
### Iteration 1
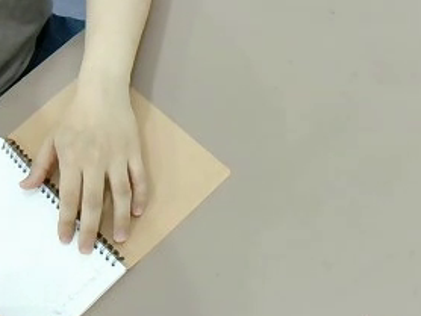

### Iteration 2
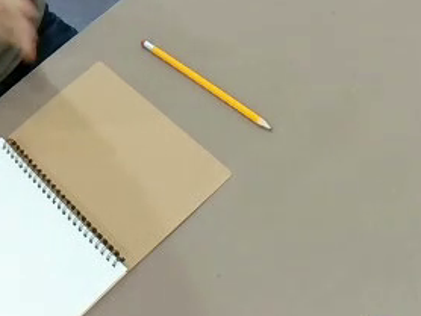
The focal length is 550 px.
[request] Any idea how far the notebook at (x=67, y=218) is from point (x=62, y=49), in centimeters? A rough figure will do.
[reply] approx. 22 cm
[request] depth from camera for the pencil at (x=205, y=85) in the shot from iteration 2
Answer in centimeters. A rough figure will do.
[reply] approx. 58 cm
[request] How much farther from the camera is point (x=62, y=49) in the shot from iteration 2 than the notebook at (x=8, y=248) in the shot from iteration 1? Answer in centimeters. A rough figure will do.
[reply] 11 cm
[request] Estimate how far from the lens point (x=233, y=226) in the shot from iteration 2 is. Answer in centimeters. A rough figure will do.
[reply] approx. 51 cm
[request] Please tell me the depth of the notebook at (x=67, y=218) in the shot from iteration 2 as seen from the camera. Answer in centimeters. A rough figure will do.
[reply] approx. 52 cm
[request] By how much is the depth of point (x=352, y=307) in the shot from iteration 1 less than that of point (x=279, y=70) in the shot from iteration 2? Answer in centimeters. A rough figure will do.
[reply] 12 cm
